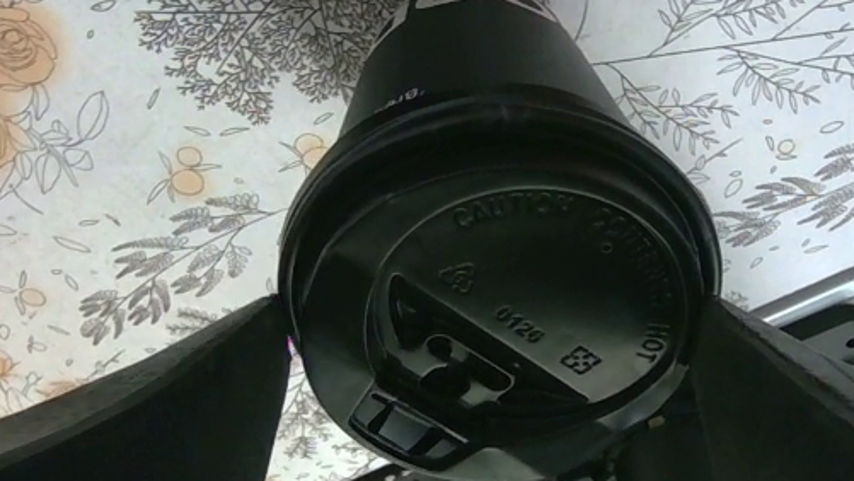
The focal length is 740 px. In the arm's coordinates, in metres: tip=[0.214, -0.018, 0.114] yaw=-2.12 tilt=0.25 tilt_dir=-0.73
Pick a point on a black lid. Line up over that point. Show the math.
Black lid: pixel (502, 254)
Where the gripper would land: (487, 312)
Offset right in the picture ~ 0.002 m
Offset up in the picture ~ 0.021 m
Picture right, in the arm's axes = (cos(yaw), sin(yaw)) = (cos(-2.12), sin(-2.12)) = (-0.522, -0.853)
Picture up, in the arm's axes = (-sin(yaw), cos(yaw)) = (0.853, -0.522)
Move = offset right * picture right + offset up * picture up = 0.002 * (-0.522, -0.853) + 0.021 * (0.853, -0.522) = (0.017, -0.013) m
Goal = tip + move = (0.214, -0.018) + (0.017, -0.013) = (0.231, -0.031) m
Distance to move = sqrt(0.017**2 + (-0.013)**2) = 0.021 m
Lined up before moving (within 0.02 m)? 0.021 >= 0.02, so no
